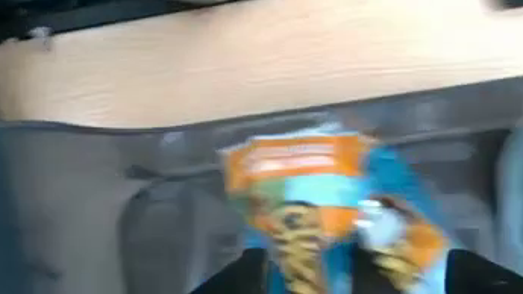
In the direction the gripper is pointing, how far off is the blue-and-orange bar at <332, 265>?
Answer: 28 millimeters.
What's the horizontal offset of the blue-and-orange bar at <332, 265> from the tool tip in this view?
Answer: 5 millimeters to the left.
